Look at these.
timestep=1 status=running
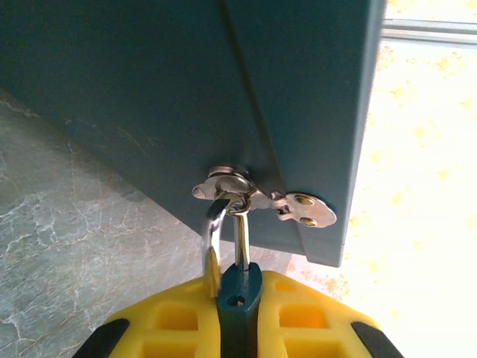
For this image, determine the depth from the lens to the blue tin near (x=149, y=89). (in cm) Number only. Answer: 5.7
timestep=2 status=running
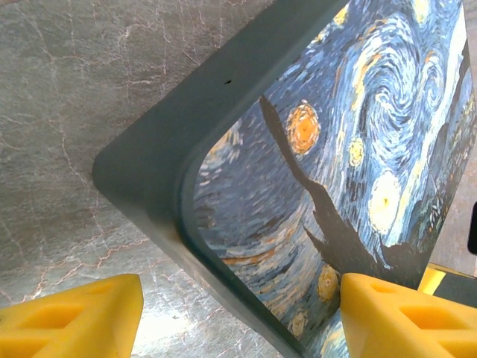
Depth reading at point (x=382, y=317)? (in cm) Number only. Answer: 6.6
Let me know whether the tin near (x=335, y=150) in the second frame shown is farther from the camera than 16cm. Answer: no
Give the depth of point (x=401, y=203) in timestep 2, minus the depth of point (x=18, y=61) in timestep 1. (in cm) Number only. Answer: 5.0
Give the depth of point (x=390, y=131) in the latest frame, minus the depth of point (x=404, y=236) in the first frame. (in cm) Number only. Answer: -46.7
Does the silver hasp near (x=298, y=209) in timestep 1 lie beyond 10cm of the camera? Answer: no
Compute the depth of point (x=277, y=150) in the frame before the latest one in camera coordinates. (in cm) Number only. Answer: 5.8
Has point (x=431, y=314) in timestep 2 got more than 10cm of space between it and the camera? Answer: no
